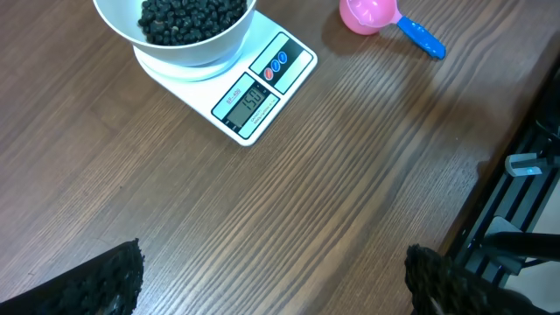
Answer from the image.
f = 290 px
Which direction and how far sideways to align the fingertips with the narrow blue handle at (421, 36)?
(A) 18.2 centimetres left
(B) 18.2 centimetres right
B

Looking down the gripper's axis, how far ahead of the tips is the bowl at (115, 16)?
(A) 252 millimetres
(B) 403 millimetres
A

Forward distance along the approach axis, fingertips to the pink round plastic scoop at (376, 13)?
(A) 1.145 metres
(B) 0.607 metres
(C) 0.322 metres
C

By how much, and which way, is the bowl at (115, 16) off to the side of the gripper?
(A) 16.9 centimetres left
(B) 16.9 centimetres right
A

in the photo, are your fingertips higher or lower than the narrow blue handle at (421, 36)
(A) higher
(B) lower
B

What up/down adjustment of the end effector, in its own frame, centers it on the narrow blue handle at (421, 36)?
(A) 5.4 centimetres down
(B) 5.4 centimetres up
B

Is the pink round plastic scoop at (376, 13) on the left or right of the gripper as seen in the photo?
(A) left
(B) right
B

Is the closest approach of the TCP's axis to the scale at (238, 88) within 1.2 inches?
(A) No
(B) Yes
A

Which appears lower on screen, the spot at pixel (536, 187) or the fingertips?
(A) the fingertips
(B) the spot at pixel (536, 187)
A

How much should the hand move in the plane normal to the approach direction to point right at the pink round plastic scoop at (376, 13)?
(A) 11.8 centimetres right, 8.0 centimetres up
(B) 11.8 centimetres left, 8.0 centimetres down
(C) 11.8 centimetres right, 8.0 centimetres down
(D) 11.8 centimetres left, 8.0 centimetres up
A

